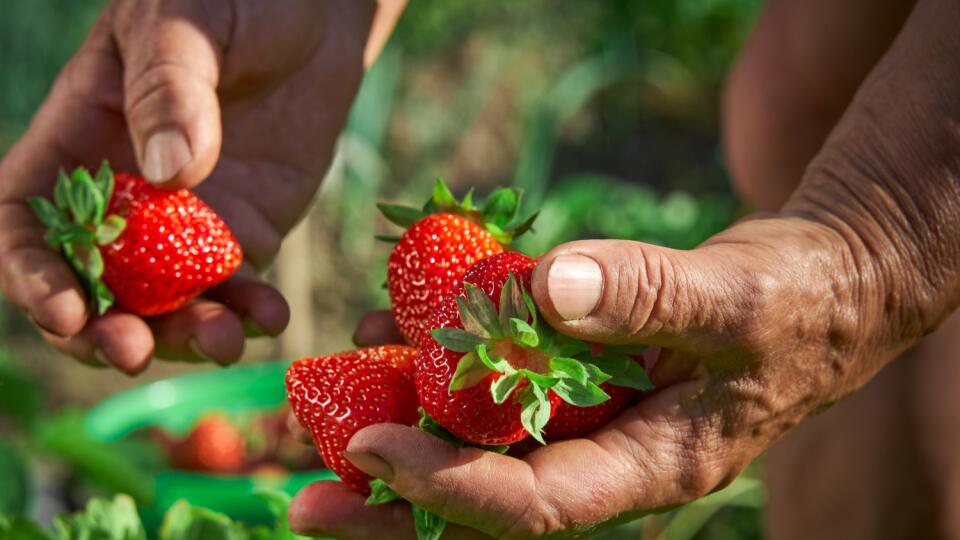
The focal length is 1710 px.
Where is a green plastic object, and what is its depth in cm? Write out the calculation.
Location: (182, 416)
Edges: (102, 402), (334, 478)
Apparent size = sqrt((334 - 102)^2 + (478 - 402)^2) = 244 px
Physical size: about 13.8 cm
Distance = focal length * physical size / apparent size = 1710 * 13.8 / 244 = 96.7 cm
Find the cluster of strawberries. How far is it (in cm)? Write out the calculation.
Location: (464, 346)
Edges: (287, 373), (638, 349)
Apparent size = sqrt((638 - 287)^2 + (373 - 349)^2) = 352 px
Physical size: about 10.2 cm
Distance = focal length * physical size / apparent size = 1710 * 10.2 / 352 = 49.6 cm
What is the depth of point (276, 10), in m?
0.690
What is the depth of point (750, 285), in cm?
50.1
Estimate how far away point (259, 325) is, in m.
0.636
